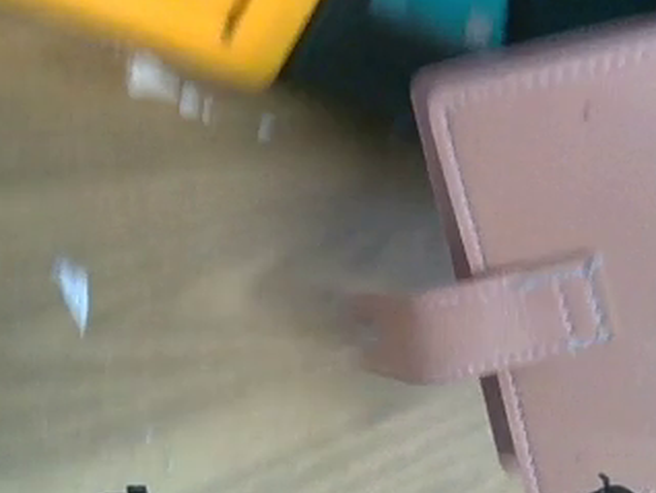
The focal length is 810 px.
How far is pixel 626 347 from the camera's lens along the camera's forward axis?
0.558ft

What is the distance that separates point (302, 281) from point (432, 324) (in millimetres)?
58

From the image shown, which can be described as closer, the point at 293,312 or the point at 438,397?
the point at 293,312

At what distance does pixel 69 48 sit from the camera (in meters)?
0.196

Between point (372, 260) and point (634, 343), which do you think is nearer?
point (634, 343)

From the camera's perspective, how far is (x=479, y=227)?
0.546 ft

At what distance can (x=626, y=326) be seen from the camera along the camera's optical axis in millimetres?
169

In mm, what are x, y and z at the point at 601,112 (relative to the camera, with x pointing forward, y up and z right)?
(155, 26, 53)

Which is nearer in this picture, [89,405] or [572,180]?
[572,180]

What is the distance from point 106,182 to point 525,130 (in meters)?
0.099

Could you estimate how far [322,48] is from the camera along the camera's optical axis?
0.192m

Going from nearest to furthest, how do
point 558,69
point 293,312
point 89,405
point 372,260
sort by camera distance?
point 558,69 < point 89,405 < point 293,312 < point 372,260

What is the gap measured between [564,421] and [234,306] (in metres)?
0.086

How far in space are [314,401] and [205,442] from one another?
34mm

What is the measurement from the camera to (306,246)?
0.745ft

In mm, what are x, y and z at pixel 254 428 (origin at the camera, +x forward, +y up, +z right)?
(206, -46, -18)

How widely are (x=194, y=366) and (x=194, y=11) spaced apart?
83mm

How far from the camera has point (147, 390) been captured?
19.0cm

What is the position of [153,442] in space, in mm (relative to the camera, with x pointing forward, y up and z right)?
(189, -46, -40)

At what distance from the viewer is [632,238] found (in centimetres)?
16.2

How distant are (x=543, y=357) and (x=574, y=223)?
0.097ft

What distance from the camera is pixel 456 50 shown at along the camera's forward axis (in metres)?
0.210

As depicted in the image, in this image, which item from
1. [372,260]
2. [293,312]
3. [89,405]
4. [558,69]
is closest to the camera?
[558,69]
